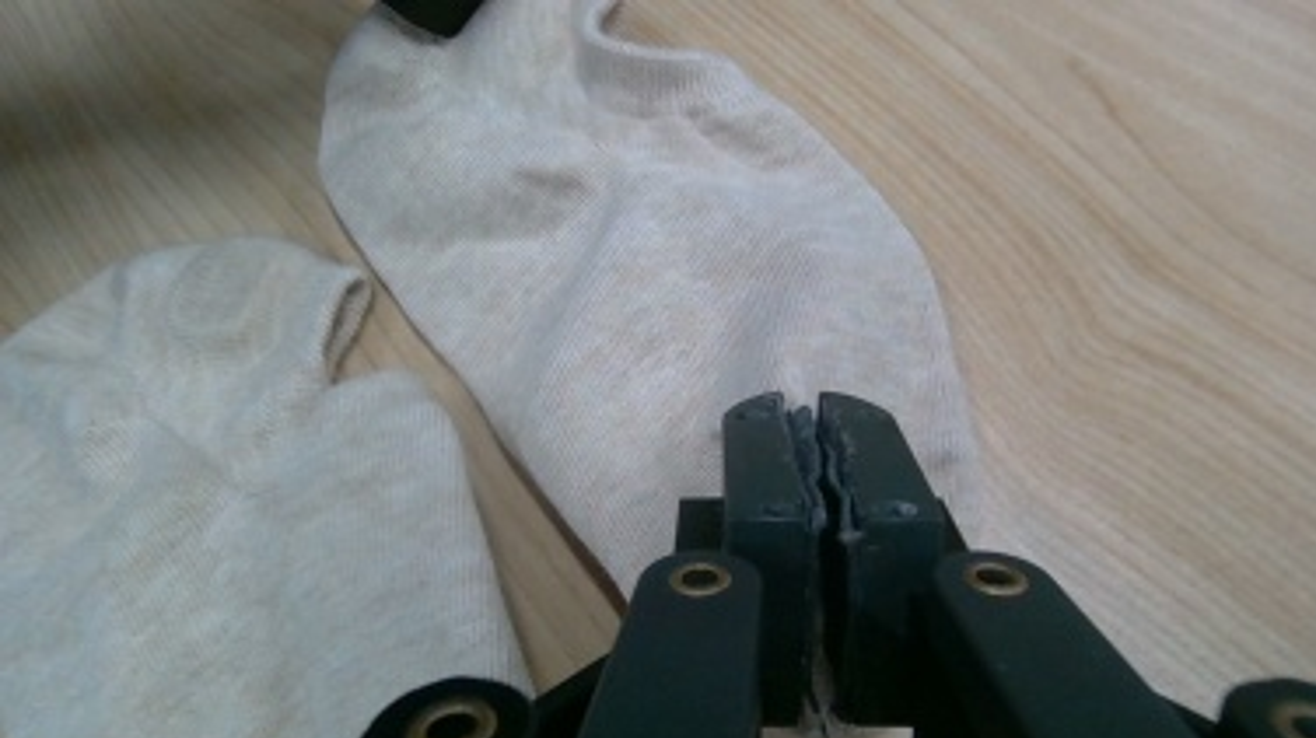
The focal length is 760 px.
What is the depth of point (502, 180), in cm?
14.5
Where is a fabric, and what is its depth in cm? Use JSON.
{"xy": [250, 585], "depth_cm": 12.8}
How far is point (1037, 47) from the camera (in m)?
0.165
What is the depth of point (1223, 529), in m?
0.115
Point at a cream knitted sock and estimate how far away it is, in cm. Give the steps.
Pixel: (635, 250)
Endpoints: (492, 417), (838, 155)
Size in the image = sqrt((838 - 492)^2 + (417 - 155)^2) = 434 px
True size ≈ 7.8 cm
Distance = focal length * true size / size in the image = 760 * 7.8 / 434 = 13.7 cm
